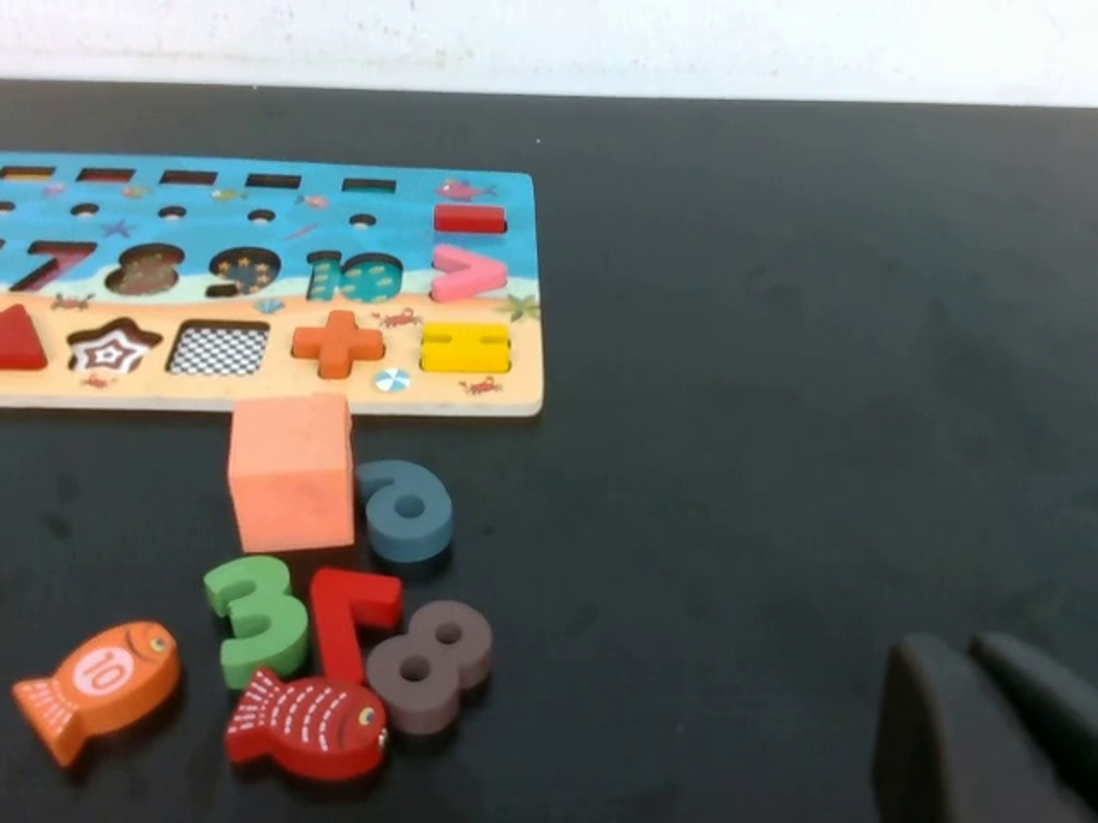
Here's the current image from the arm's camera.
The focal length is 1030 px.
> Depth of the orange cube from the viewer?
27.9 cm
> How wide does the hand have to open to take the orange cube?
3.2 cm
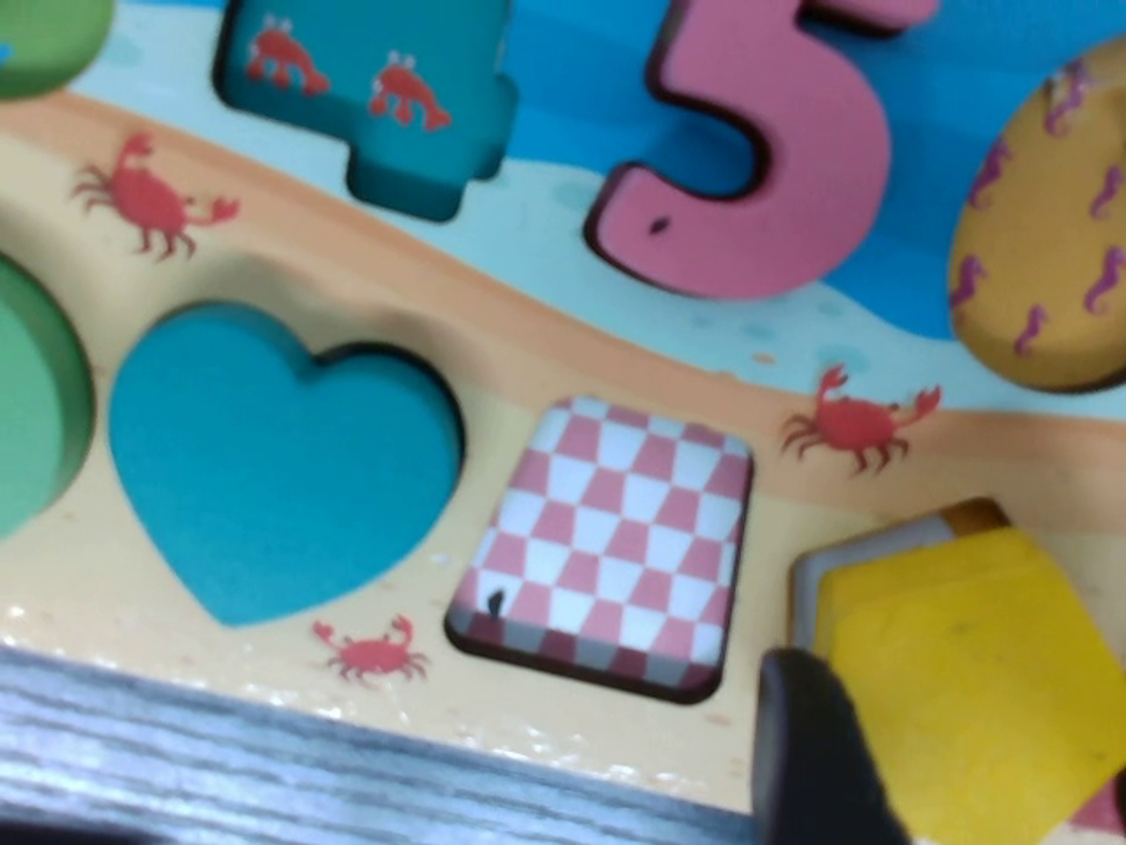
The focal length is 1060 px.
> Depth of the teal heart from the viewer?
8.9 cm
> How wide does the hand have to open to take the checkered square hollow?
2.4 cm
